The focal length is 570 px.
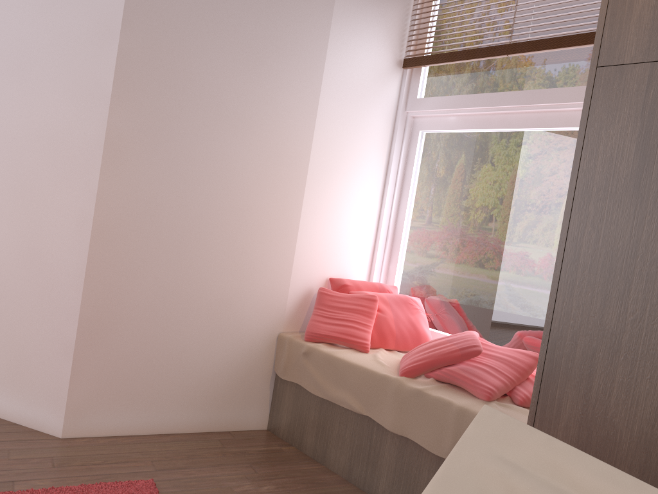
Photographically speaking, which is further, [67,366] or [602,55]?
[67,366]

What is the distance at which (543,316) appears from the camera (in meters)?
2.73

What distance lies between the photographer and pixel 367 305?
2982 mm

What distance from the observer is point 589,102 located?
193cm

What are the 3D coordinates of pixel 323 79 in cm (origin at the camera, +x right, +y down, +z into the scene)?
(-3, -88, 298)

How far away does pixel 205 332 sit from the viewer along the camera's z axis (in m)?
2.82

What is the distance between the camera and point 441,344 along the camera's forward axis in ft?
8.23

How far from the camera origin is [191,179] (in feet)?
8.86

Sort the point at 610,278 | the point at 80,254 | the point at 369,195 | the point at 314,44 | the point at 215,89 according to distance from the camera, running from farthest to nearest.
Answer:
the point at 369,195 → the point at 314,44 → the point at 215,89 → the point at 80,254 → the point at 610,278

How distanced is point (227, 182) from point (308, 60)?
0.76 meters

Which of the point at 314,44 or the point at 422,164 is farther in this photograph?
the point at 422,164

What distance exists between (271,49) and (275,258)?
3.43 ft

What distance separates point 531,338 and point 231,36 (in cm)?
204

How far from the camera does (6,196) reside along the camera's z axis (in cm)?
266

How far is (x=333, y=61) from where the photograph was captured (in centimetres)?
301

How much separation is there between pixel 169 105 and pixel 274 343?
51.1 inches

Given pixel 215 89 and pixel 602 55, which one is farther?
pixel 215 89

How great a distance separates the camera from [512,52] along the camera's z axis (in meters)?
2.80

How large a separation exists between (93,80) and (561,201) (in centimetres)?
222

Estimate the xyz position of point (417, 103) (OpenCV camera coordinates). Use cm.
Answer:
(52, -84, 332)

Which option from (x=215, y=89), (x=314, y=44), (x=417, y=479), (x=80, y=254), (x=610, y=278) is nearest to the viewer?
(x=610, y=278)

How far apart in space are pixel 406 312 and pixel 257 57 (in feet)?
4.98

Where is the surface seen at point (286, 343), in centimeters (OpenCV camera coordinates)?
(-22, 50, 295)
